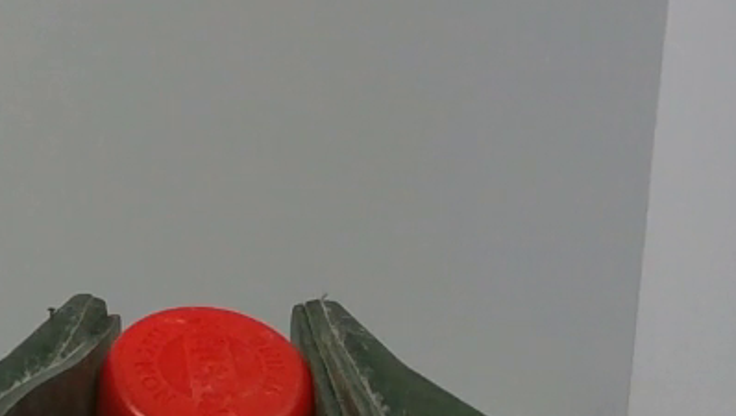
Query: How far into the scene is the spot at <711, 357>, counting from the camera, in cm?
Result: About 58.8 centimeters.
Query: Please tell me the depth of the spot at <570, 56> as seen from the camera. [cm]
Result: About 52.4 centimeters.
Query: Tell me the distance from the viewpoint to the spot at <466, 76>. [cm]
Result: About 49.9 centimeters.
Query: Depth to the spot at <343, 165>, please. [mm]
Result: About 491 millimeters.
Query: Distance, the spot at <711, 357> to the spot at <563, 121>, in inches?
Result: About 7.7 inches.
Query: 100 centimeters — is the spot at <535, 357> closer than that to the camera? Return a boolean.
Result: True
